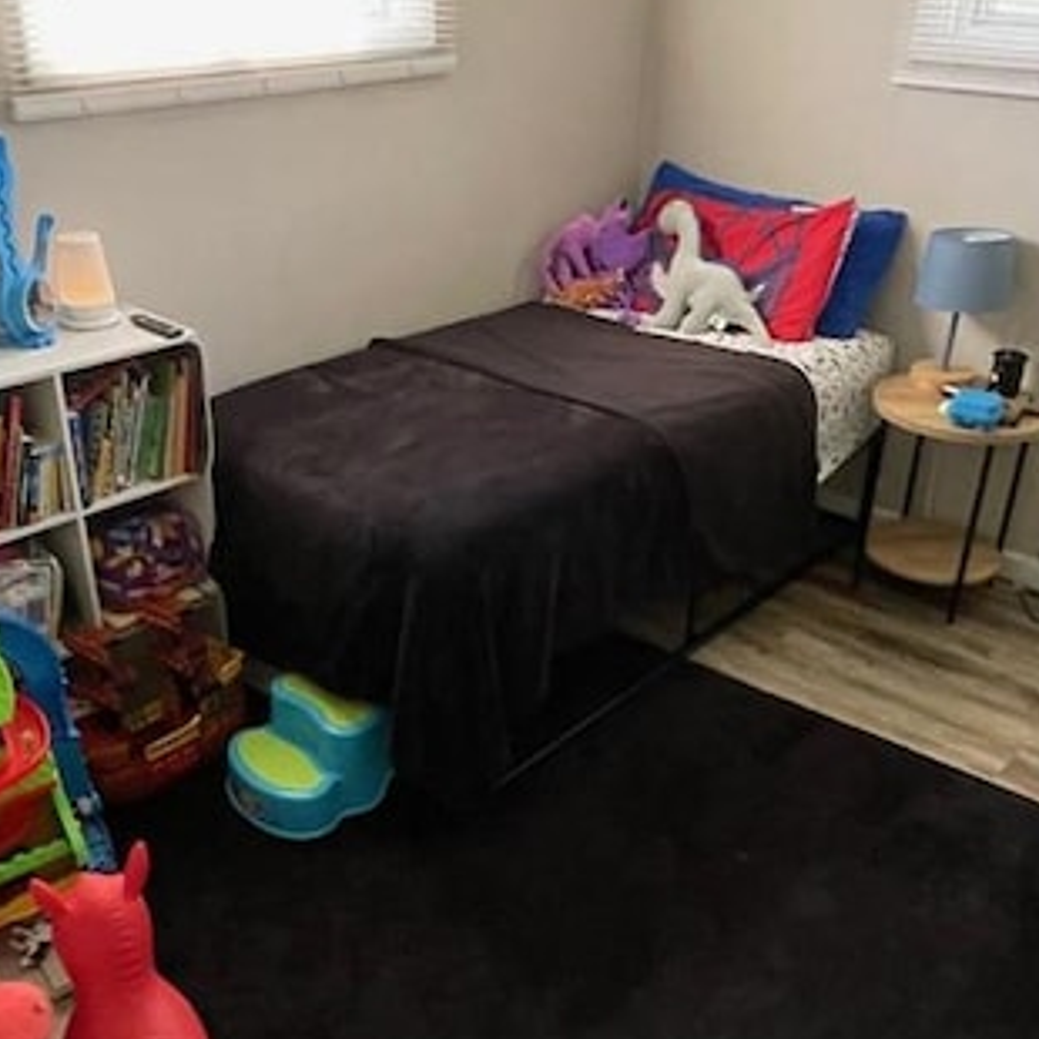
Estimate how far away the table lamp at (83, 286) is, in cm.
227.9
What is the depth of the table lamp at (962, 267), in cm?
285.7
